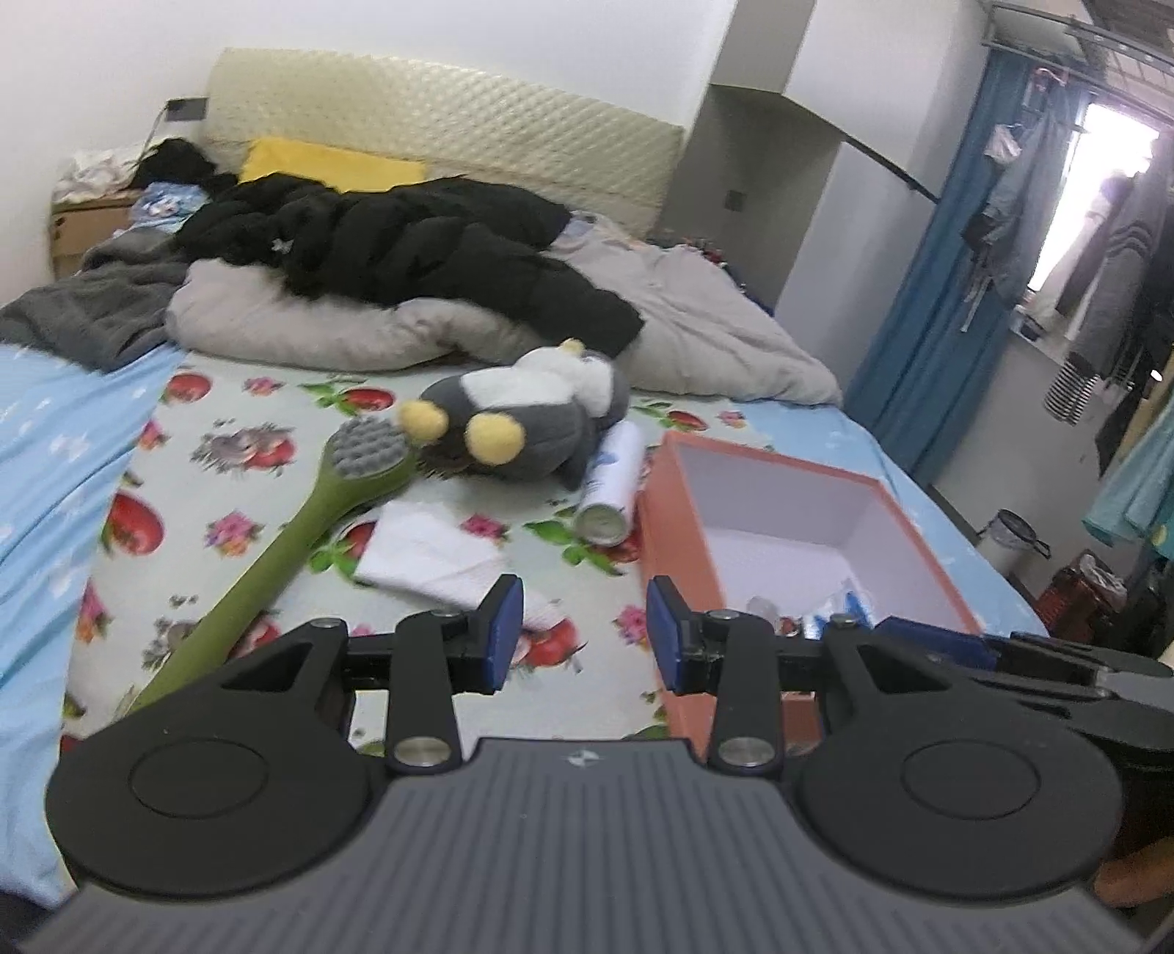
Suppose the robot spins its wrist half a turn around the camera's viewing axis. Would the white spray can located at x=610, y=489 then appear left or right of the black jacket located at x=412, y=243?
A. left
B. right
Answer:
A. left
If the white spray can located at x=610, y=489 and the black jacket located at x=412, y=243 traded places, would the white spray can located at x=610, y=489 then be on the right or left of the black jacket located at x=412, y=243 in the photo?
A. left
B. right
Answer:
A. left
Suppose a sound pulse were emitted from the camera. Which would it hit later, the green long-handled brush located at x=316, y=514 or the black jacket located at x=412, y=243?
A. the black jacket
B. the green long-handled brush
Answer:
A. the black jacket
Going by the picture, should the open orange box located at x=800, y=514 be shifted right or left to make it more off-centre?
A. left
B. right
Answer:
B. right
